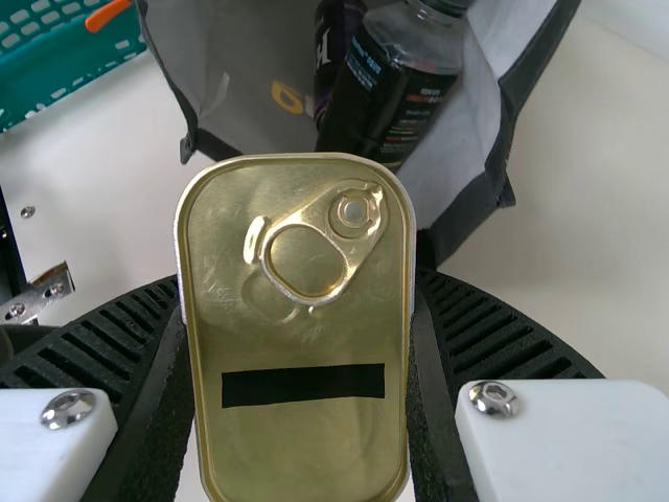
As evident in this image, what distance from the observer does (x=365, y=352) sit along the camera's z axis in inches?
3.91

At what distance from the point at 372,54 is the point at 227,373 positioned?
0.224 metres

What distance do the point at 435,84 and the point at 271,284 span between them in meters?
0.219

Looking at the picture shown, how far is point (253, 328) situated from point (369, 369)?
3.0cm

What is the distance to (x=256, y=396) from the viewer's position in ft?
0.323

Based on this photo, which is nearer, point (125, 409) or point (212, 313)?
point (125, 409)

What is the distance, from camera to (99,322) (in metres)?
0.087

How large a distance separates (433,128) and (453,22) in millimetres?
72

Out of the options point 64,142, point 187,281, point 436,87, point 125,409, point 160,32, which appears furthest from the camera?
point 64,142

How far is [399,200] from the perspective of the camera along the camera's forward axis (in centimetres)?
9.5

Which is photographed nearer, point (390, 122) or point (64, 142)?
point (390, 122)

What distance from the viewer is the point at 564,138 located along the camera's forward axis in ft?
1.165

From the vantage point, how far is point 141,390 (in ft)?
0.243

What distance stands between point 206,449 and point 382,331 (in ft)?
0.170

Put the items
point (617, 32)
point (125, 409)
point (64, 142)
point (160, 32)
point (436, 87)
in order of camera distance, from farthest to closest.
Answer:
1. point (64, 142)
2. point (617, 32)
3. point (436, 87)
4. point (160, 32)
5. point (125, 409)

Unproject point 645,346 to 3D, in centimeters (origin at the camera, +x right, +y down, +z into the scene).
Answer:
(20.8, 6.5, 27.3)

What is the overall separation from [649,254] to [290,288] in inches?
12.46

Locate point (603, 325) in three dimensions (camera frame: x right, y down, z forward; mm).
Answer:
(187, 52, 283)

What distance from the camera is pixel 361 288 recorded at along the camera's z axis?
9.7 cm

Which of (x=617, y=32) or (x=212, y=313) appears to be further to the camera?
(x=617, y=32)

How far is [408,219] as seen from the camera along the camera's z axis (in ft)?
0.313

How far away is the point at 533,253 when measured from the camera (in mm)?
314

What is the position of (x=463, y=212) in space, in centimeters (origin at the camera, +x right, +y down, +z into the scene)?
(8.0, -2.3, 25.6)
